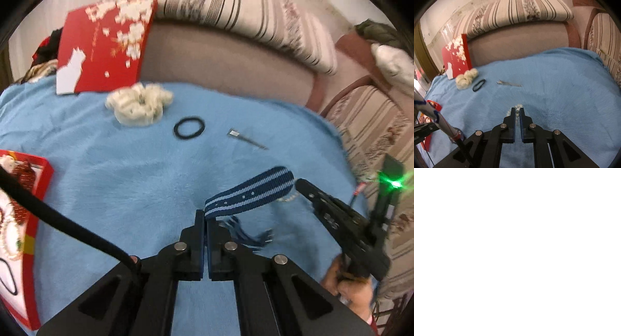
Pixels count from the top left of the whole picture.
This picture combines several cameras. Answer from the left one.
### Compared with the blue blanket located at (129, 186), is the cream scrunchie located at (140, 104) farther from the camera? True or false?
True.

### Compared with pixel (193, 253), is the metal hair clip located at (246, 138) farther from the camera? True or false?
True.

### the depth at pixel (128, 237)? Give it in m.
I'd estimate 0.154 meters.

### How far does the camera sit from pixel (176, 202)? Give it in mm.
190 millimeters or so.

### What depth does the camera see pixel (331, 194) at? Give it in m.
0.277 meters from the camera.

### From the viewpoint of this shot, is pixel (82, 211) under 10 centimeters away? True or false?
False.

